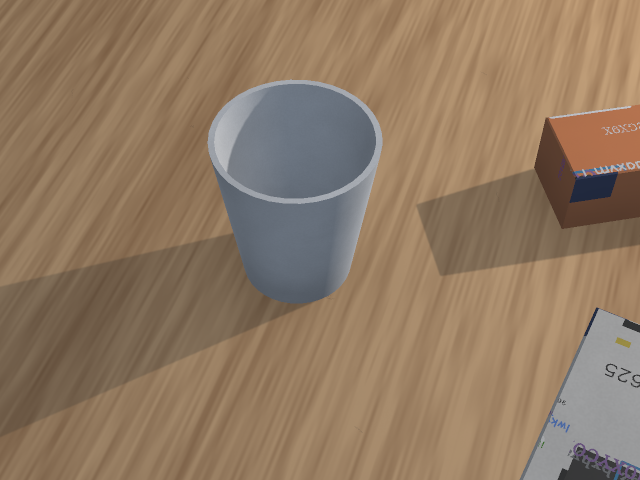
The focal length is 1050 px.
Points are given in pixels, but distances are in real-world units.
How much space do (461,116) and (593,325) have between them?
0.358 m

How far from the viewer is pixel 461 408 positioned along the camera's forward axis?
49.7 cm

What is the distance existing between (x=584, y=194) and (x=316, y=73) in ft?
0.621

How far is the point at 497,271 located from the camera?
550mm

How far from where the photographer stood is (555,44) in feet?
2.186

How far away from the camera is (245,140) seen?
51.7 cm

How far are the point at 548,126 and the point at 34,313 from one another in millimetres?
287

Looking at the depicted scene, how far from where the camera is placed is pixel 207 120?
621 mm

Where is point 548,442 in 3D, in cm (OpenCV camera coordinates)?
(5.6, 5.0, 25.7)

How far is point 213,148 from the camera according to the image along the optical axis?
480mm

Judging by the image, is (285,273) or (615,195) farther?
(615,195)

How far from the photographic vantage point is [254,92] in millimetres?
504

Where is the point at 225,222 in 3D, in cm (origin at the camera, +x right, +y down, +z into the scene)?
(-5.1, -1.0, 57.0)

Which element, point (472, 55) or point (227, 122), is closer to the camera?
point (227, 122)

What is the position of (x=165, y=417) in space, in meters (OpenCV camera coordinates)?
(-0.073, 0.083, 0.493)

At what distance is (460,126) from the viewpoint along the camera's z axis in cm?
61.9

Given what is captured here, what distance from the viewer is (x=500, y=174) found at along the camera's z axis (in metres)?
0.594

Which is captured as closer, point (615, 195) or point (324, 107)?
point (324, 107)

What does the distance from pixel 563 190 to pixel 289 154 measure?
147 millimetres

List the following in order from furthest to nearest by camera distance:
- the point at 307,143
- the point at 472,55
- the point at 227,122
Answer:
the point at 472,55
the point at 307,143
the point at 227,122

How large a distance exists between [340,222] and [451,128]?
0.161 m

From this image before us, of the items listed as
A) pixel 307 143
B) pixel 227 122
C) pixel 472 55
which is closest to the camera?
pixel 227 122

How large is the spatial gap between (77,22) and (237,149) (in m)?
0.223
